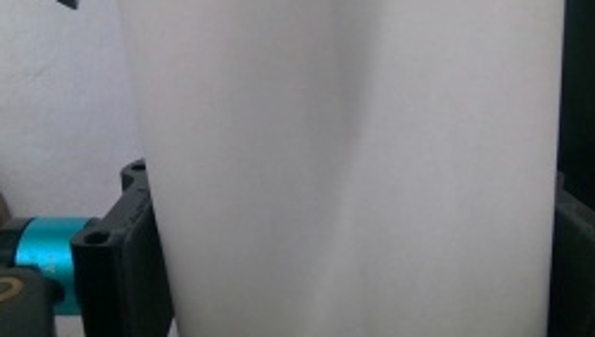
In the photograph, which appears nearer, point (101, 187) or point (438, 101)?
point (438, 101)

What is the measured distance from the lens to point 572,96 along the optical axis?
0.357m

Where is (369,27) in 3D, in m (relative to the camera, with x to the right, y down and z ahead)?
(0.008, -0.015, 0.056)

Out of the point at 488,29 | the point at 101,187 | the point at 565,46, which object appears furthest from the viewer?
the point at 565,46

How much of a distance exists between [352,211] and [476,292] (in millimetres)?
21

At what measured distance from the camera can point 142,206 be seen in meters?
0.082

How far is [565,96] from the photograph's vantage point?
35.8 centimetres

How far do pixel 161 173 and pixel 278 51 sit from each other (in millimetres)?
25

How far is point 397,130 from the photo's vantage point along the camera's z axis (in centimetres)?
6.0

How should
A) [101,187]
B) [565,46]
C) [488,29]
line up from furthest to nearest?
[565,46] > [101,187] > [488,29]

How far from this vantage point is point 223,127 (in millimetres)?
61

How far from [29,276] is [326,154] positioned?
0.142ft

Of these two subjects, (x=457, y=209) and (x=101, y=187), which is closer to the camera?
(x=457, y=209)

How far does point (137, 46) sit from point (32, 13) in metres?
0.131

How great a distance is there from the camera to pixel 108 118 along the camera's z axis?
6.89 inches

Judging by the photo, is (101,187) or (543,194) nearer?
(543,194)

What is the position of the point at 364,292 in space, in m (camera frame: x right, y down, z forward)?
(0.008, 0.015, 0.064)

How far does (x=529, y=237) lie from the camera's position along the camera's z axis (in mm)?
70

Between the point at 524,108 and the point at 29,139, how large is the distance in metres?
0.156

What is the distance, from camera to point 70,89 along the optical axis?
17.3 centimetres

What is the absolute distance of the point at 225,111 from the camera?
61 millimetres

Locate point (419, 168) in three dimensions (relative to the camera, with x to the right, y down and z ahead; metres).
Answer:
(0.014, 0.000, 0.061)
